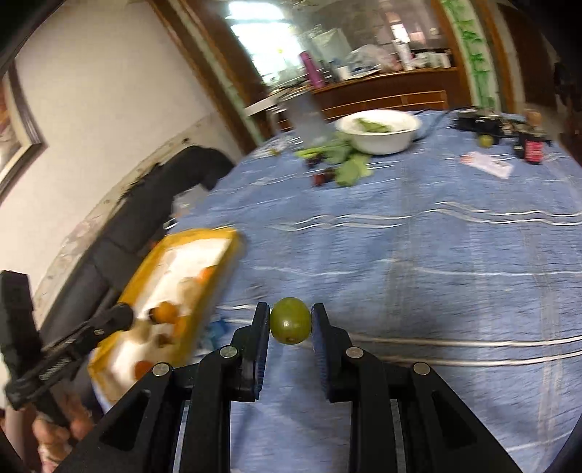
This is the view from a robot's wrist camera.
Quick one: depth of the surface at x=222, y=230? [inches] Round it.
It's roughly 13 inches from the lens.
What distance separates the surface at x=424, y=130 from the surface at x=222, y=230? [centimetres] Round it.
Roughly 45 centimetres in a straight line.
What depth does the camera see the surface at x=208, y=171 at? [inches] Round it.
It's roughly 51 inches from the lens.
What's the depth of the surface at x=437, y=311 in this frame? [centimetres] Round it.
15 centimetres or so.
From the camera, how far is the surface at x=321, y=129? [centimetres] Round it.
44 centimetres from the camera.
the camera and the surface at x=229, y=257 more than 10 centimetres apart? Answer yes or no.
Yes
